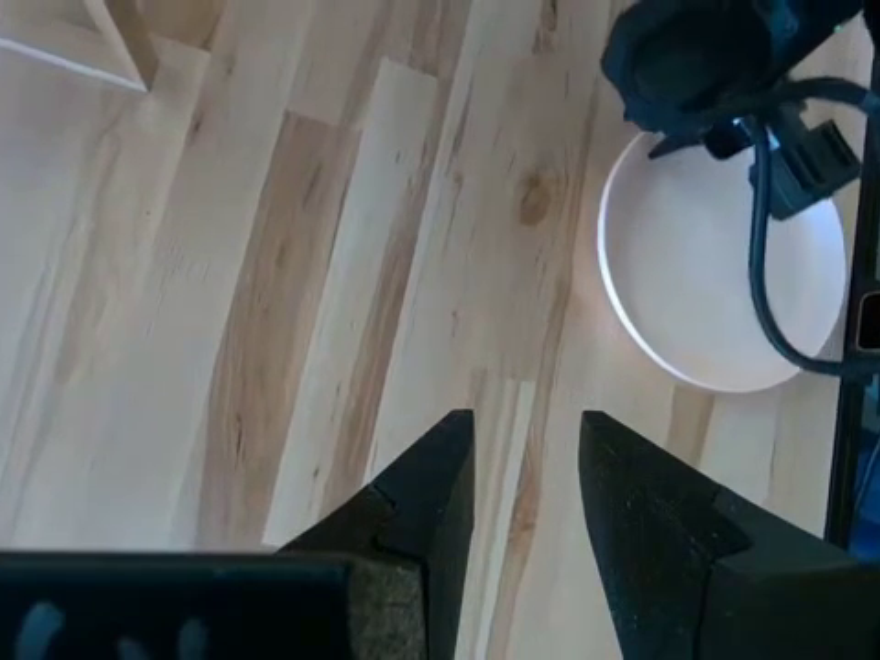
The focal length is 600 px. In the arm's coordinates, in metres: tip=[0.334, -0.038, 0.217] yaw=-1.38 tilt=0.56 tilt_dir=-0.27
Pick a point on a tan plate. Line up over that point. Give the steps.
Tan plate: at (673, 211)
Spot straight below the gripper: (389, 430)
Offset right in the picture ≈ 0.186 m
Offset up in the picture ≈ 0.143 m
Picture right, in the arm's axes = (cos(yaw), sin(yaw)) = (cos(-1.38), sin(-1.38)) = (0.190, -0.982)
Picture up, in the arm's axes = (-sin(yaw), cos(yaw)) = (0.982, 0.190)
Move = offset right × picture right + offset up × picture up = 0.186 × (0.190, -0.982) + 0.143 × (0.982, 0.190) = (0.176, -0.155) m
New position = tip + move = (0.334, -0.038) + (0.176, -0.155) = (0.510, -0.193) m
Length of the move = √(0.176² + (-0.155)²) = 0.235 m
Lined up already (within 0.02 m)? 0.235 ≥ 0.02, so no
